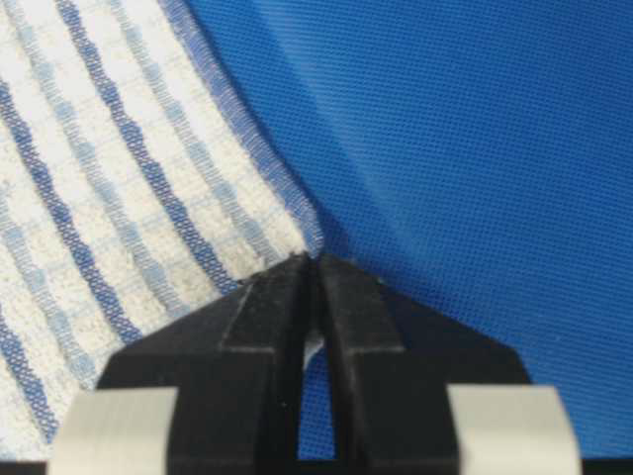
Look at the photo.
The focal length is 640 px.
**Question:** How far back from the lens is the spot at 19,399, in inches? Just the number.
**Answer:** 6.2

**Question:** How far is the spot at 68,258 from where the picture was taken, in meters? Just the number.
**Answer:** 0.161

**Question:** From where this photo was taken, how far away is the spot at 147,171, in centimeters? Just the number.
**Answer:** 16.6

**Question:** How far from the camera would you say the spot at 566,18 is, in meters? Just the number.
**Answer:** 0.163

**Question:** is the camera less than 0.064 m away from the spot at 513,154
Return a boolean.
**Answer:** false

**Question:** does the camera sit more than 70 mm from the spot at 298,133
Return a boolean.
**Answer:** true

